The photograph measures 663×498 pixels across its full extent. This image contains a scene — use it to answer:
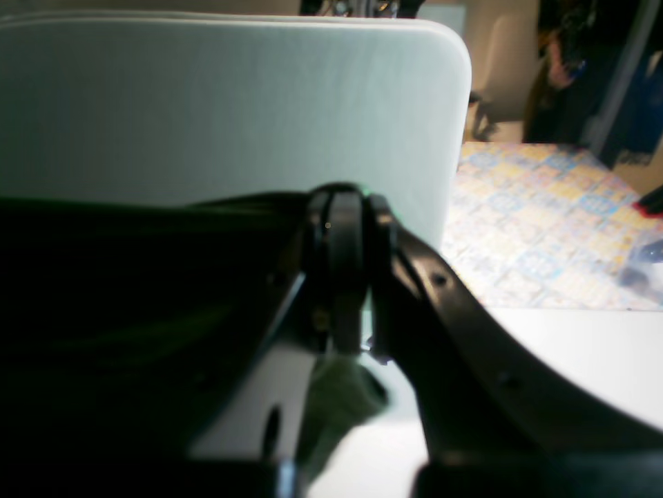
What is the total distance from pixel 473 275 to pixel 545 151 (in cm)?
73.1

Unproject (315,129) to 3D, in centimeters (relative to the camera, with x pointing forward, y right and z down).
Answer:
(43.7, -1.8, -13.7)

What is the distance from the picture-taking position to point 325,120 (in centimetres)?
43.2

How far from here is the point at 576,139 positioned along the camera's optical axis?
1265 mm

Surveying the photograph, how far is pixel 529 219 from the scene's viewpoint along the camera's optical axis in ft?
2.930

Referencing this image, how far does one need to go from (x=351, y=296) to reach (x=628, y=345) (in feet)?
2.345

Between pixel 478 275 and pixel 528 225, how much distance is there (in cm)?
25.1

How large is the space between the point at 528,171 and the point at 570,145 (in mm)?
300

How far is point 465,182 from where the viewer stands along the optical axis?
3.440 ft

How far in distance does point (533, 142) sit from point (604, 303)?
0.808 m

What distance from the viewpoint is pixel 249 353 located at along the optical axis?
0.065 meters

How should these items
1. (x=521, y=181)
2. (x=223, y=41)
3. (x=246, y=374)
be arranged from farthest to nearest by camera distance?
(x=521, y=181), (x=223, y=41), (x=246, y=374)

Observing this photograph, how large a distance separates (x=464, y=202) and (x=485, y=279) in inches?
11.77

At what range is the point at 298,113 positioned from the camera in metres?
0.426

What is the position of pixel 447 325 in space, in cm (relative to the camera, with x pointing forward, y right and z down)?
(6.6, 2.1, 1.4)

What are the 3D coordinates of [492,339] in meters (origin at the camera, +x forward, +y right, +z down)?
(0.063, 0.028, 0.016)

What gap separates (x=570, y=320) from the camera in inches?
25.18

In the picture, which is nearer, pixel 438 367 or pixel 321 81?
pixel 438 367

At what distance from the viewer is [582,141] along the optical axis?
125.8cm

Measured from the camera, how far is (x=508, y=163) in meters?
1.142

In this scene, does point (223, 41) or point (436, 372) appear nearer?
point (436, 372)

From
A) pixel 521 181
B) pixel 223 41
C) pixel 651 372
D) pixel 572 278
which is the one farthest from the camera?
pixel 521 181
